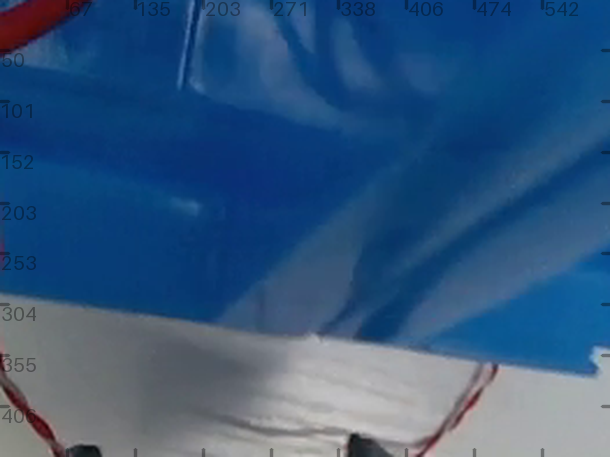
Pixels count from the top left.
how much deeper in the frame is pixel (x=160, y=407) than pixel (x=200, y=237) 0.063 m.
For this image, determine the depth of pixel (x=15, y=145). 0.098 m.
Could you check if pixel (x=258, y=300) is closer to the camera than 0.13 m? Yes.
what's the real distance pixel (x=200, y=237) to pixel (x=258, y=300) 0.010 m.
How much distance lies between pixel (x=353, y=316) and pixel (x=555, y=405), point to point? 0.104 m.
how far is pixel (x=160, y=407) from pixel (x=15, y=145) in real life 0.080 m.
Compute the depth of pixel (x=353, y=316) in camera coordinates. 0.101 m.
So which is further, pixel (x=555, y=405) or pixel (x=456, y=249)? Pixel (x=555, y=405).
